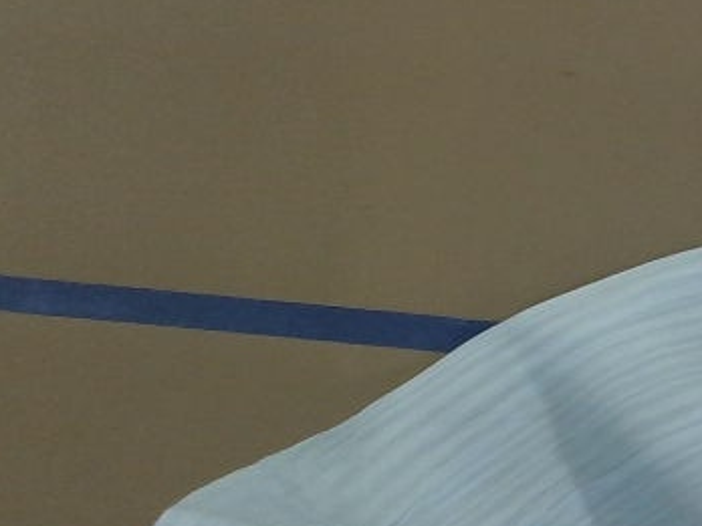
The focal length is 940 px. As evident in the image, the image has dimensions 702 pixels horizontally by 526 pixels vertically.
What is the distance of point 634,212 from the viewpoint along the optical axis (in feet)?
0.84

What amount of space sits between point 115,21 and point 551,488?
0.18 m

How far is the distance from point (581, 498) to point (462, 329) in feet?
0.18

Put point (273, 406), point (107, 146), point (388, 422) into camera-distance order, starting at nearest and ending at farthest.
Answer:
point (388, 422) → point (273, 406) → point (107, 146)

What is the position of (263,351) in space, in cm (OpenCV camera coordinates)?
(-2.3, 2.4, 25.7)

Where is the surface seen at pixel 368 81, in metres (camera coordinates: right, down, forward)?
(0.005, -0.053, 0.273)

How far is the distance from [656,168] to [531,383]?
3.00 inches

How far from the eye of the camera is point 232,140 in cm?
27.2

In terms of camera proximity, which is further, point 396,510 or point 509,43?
point 509,43

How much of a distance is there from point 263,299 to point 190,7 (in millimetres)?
92

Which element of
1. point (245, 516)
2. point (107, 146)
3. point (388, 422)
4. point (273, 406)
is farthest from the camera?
point (107, 146)

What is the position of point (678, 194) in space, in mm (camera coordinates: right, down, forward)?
(92, -19, 256)

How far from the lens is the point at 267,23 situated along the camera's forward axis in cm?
28.0

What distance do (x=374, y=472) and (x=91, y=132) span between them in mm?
129

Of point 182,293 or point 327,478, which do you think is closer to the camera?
point 327,478

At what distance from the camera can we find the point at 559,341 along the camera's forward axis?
230 mm

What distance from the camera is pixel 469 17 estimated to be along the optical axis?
275 millimetres

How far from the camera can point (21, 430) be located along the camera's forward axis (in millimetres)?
258

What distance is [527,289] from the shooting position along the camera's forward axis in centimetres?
25.3

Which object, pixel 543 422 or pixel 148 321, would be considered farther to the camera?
pixel 148 321

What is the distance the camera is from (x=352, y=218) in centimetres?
26.3

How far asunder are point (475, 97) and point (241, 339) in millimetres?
95

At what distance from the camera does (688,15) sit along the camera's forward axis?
268 millimetres
